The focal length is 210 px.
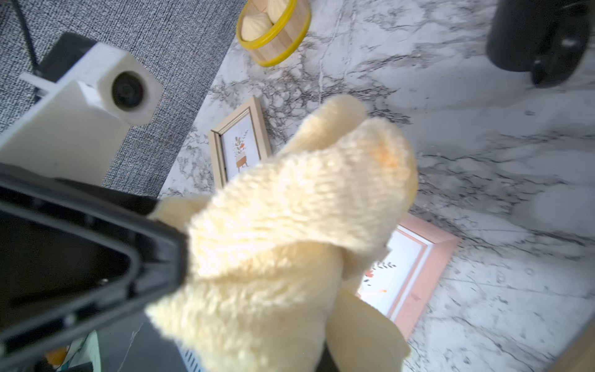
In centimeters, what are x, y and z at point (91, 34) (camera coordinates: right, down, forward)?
(-44.2, -30.5, 46.2)

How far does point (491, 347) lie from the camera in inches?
7.87

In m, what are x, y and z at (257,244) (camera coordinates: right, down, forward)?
(-0.009, 0.016, 0.057)

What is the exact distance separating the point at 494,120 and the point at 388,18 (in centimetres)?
23.6

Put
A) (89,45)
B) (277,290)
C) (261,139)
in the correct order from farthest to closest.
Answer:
(261,139)
(89,45)
(277,290)

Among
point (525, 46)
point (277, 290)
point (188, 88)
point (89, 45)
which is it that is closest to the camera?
point (277, 290)

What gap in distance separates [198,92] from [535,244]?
74.3 centimetres

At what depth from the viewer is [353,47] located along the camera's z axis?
380mm

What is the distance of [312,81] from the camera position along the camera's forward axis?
1.347 ft

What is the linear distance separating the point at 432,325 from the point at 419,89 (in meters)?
0.279

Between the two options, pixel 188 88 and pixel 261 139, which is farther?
pixel 188 88

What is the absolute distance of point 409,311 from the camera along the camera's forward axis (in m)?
0.227

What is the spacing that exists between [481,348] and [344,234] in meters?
0.265

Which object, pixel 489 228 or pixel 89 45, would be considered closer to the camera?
pixel 89 45

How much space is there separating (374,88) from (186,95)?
21.13 inches

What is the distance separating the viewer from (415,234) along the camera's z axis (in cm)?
25.6

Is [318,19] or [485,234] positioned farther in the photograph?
[318,19]

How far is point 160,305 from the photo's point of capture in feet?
0.200

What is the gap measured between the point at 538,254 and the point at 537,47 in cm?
19.0

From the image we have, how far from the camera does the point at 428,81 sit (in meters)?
0.295

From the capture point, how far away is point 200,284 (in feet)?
0.197

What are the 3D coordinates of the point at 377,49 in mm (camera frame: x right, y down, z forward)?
(147, -210, 353)

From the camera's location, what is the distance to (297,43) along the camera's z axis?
453mm
